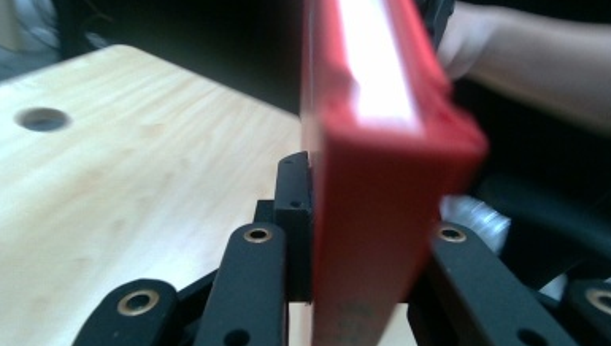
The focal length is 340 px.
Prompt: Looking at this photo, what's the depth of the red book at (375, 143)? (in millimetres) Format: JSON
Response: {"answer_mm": 48}

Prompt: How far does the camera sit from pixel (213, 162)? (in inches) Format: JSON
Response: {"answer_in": 17.2}

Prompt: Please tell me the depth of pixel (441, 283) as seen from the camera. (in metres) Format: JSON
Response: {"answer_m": 0.064}

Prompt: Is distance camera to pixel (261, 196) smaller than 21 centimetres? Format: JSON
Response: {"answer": false}

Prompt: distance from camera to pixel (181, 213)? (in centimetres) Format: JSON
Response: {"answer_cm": 35.8}

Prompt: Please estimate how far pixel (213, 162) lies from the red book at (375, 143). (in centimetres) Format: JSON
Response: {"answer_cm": 40.9}

